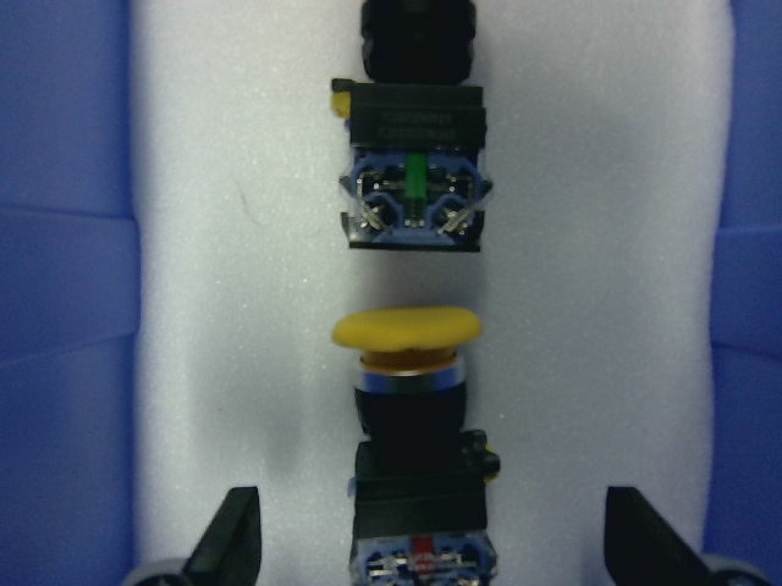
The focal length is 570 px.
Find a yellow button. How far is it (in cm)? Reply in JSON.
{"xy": [441, 326], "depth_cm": 14.7}
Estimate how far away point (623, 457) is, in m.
0.171
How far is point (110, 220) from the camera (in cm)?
14.9
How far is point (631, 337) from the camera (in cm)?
16.8
